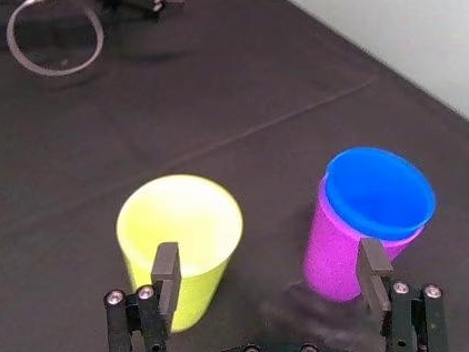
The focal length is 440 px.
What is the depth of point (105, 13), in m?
0.554
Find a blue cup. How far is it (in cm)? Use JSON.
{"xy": [380, 193], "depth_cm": 29.5}
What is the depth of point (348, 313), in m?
0.293
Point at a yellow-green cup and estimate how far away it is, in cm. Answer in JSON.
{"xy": [179, 231], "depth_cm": 26.5}
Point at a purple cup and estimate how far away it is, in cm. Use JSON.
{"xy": [337, 255], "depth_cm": 26.4}
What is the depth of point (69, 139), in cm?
37.8
